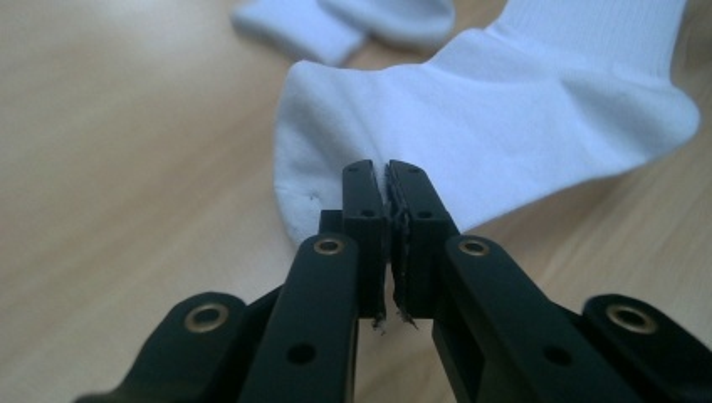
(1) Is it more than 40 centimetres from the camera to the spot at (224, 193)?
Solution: No.
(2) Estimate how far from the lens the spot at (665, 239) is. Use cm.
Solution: 15.3 centimetres.
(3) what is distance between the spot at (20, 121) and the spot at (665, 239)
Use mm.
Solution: 298 millimetres.
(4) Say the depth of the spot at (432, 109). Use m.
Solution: 0.160 metres.
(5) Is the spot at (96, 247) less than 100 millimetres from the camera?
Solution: No.
